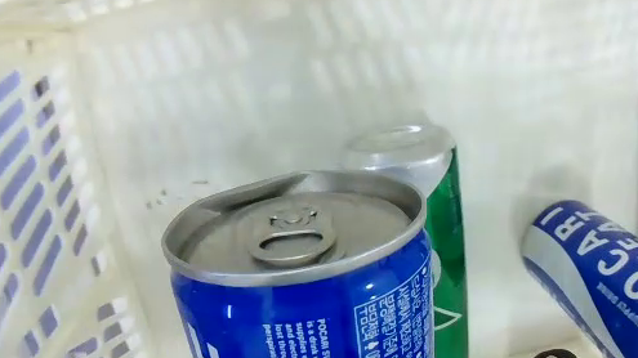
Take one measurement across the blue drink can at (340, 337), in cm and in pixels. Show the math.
Physical size ≈ 5.0 cm
Opposite edges: (192, 354), (432, 328)
Size in pixels = √((432 − 192)² + (354 − 328)²) = 241 px
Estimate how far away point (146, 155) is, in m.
0.23
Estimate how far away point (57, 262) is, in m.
0.18
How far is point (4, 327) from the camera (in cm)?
13.5
